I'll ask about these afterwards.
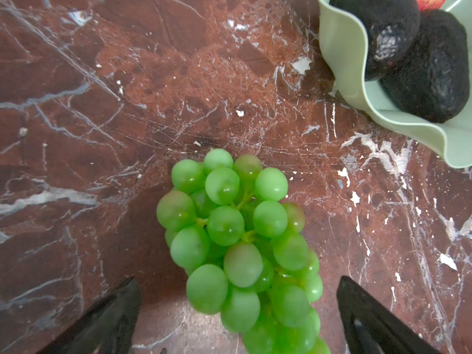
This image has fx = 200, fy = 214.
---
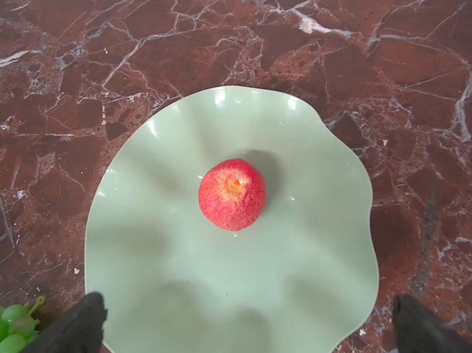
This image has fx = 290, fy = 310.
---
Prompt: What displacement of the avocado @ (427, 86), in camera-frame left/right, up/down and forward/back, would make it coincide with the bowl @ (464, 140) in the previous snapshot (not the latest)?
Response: Right: 14 mm, down: 47 mm and back: 17 mm.

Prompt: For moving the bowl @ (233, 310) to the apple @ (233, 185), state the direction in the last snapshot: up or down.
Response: Up.

